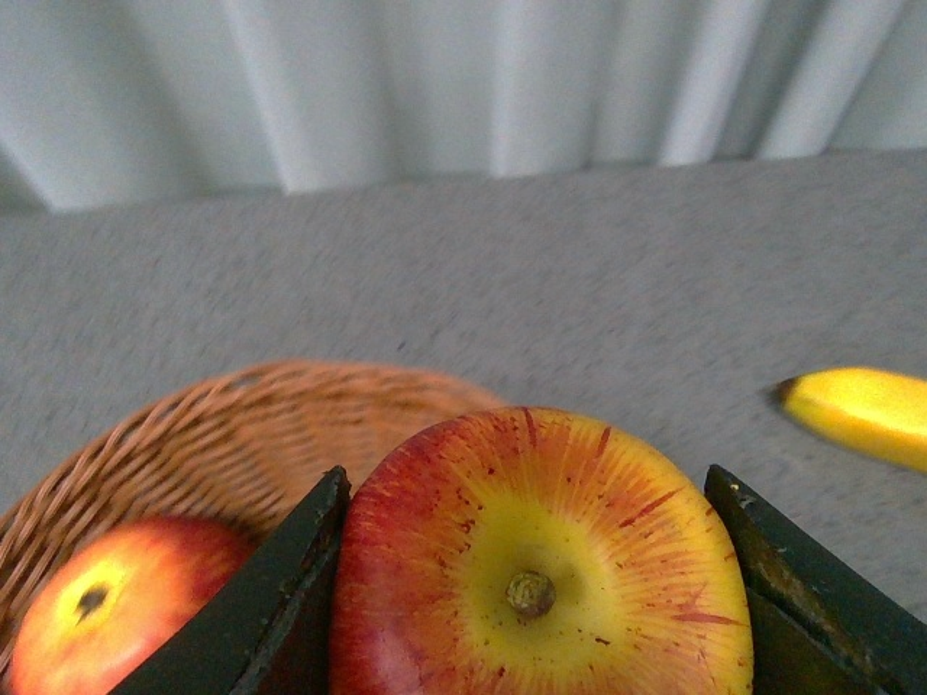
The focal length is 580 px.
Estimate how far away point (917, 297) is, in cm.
32.3
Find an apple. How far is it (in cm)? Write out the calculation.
Location: (529, 550)
Opposite edges: (341, 550), (733, 550)
Size in the image = 733 - 341 = 392 px
Real size: about 5.6 cm
Depth = focal length * real size / size in the image = 580 * 5.6 / 392 = 8.3 cm
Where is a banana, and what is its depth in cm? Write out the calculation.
Location: (866, 409)
Opposite edges: (845, 445), (868, 368)
Size in the image = sqrt((868 - 845)^2 + (445 - 368)^2) = 80 px
Real size: about 3.6 cm
Depth = focal length * real size / size in the image = 580 * 3.6 / 80 = 26.1 cm
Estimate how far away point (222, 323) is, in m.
0.318
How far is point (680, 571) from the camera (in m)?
0.077
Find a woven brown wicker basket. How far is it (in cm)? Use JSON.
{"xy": [229, 449], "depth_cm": 22.1}
